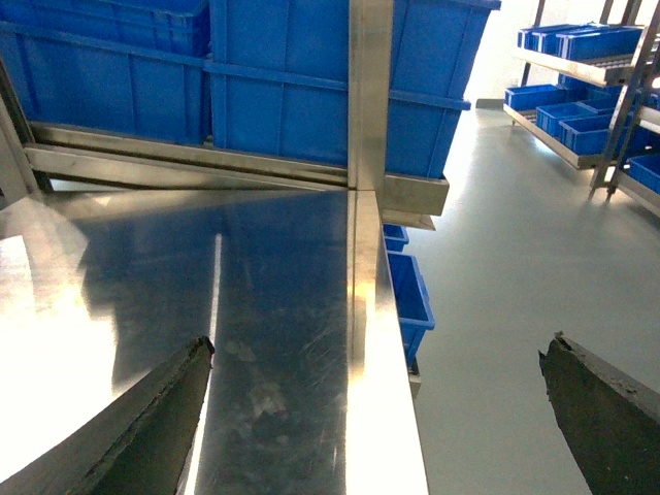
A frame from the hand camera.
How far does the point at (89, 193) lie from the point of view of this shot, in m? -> Roughly 0.734 metres from the viewpoint.
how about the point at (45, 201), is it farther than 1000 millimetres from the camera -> no
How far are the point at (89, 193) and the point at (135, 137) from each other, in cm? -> Approximately 13.2 centimetres.
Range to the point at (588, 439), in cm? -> It's about 8.3 centimetres away.
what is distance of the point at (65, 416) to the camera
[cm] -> That's 33.2 centimetres.
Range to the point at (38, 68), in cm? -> Estimated at 77.5 centimetres.
